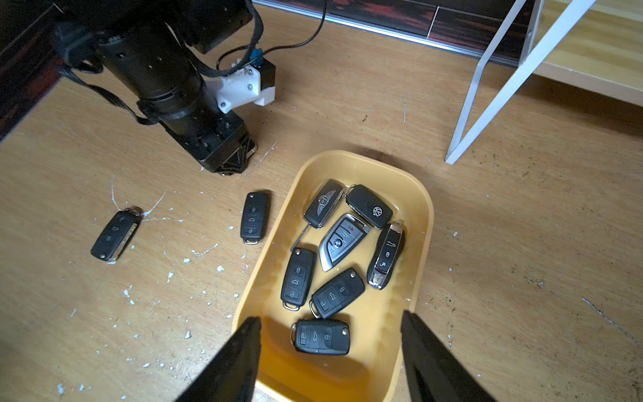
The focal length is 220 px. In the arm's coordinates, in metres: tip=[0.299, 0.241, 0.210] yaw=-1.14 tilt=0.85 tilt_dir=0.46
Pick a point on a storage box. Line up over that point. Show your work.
Storage box: pixel (348, 155)
Going straight down, the gripper lands at: (332, 308)
Gap right in the image ≈ 0.021 m
Gap up in the image ≈ 0.164 m
Image right, in the arm's axes = (cos(yaw), sin(yaw)) = (cos(-1.14), sin(-1.14)) = (0.418, -0.909)
Image up, in the arm's axes = (-sin(yaw), cos(yaw)) = (0.909, 0.418)
Move = gap right × image right + gap up × image up = 0.021 × (0.418, -0.909) + 0.164 × (0.909, 0.418) = (0.158, 0.049) m
Goal = tip + move = (0.299, 0.241) + (0.158, 0.049) = (0.457, 0.290) m
Distance to move = √(0.158² + 0.049²) = 0.165 m
Already lined up (within 0.02 m)? 0.165 ≥ 0.02, so no
